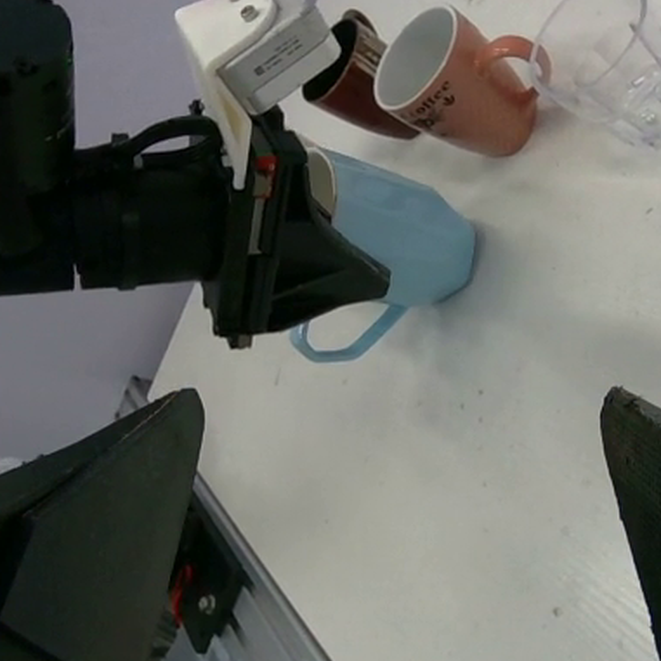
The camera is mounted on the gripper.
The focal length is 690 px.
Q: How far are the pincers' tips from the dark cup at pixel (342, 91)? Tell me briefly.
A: My estimate: 36.4 cm.
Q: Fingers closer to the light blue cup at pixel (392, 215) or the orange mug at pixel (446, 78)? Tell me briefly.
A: the light blue cup
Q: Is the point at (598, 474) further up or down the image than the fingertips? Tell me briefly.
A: In the image, the point at (598, 474) appears further down.
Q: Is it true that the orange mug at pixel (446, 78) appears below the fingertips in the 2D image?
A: No.
